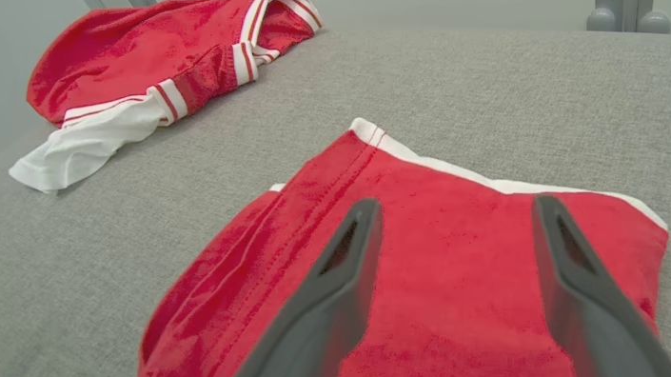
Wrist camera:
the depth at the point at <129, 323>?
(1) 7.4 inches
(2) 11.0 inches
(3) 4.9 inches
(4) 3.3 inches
2

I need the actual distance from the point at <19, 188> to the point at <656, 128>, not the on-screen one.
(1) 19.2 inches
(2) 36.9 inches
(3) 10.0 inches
1

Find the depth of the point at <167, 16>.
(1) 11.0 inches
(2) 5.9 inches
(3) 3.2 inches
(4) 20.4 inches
4

